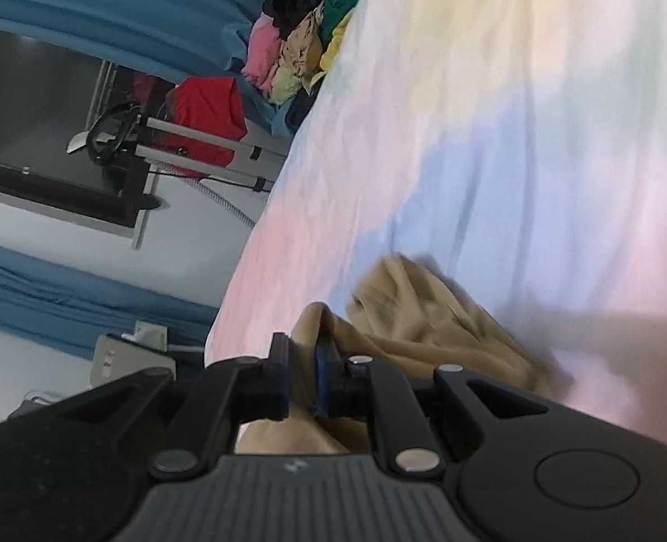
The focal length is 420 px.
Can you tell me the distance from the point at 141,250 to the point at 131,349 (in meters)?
0.53

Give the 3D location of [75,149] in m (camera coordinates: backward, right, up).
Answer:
(-1.033, -0.770, 0.357)

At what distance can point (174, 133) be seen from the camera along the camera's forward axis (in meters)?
1.23

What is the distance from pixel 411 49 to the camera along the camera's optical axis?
43.3 centimetres

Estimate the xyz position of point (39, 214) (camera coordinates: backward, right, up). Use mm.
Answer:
(-1590, -1378, 251)

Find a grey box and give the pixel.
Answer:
[135, 365]

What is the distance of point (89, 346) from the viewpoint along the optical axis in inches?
75.20

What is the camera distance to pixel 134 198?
1.65m

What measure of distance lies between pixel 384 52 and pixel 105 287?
1.83 m

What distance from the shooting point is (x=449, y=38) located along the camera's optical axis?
1.234 feet

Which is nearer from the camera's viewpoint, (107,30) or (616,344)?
(616,344)

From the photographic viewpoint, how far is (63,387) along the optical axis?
1704 mm

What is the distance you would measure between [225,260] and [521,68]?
183.0 centimetres

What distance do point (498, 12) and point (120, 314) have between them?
203.9 cm

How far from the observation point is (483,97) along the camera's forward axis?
0.33 m

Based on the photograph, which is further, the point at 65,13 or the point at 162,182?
the point at 162,182

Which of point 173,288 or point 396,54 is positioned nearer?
point 396,54

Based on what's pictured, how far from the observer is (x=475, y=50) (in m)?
0.34
